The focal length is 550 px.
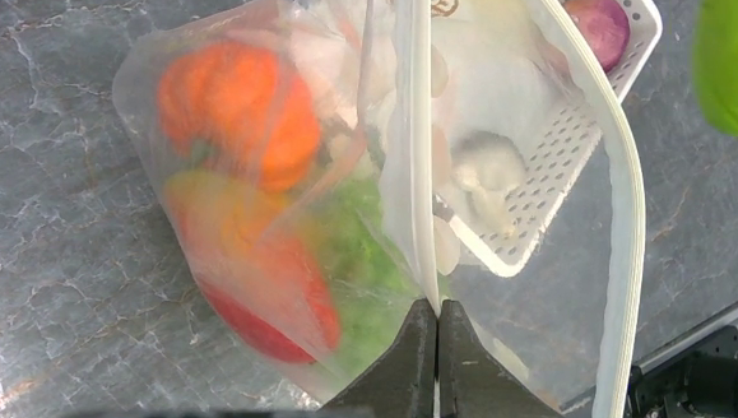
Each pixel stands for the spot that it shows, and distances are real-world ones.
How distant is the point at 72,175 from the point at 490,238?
0.261 meters

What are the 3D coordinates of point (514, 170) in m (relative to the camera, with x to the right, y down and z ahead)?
(0.116, -0.031, 0.432)

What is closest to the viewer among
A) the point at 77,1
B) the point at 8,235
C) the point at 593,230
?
the point at 8,235

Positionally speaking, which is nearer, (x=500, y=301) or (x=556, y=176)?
(x=556, y=176)

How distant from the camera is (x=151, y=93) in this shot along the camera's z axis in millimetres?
334

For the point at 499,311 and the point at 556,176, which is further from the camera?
the point at 499,311

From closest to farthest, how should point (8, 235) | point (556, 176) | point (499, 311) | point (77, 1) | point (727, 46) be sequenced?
point (727, 46) < point (8, 235) < point (77, 1) < point (556, 176) < point (499, 311)

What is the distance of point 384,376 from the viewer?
9.1 cm

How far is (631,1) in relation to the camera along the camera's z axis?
0.456 m

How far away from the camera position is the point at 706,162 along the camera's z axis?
0.610 metres

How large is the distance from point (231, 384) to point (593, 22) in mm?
391

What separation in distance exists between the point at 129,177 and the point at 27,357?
0.111 metres

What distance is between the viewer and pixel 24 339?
12.51 inches

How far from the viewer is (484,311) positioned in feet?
1.466

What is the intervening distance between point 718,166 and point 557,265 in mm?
301

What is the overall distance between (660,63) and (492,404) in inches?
24.78

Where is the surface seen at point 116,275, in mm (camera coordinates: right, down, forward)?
(-144, 40, 340)

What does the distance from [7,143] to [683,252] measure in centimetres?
60.3

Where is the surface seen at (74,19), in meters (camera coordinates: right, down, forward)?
(-0.167, -0.108, 0.348)

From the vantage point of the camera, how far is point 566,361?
0.480m

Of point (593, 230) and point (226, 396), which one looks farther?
point (593, 230)

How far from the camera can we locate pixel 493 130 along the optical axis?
0.449m

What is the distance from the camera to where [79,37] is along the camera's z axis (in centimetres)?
34.7
